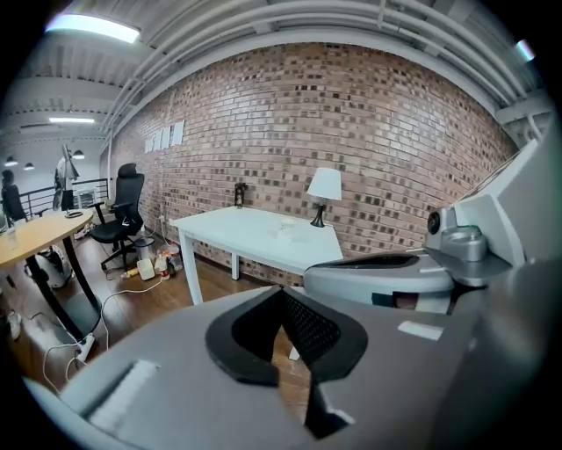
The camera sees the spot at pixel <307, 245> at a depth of 57 cm.
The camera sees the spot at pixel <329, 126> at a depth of 80 cm.
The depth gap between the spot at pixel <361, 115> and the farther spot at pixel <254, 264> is 53 cm.
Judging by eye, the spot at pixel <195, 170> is 121 cm from the camera.
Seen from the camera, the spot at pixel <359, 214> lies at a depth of 89 cm.
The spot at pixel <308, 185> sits 94 cm from the camera.
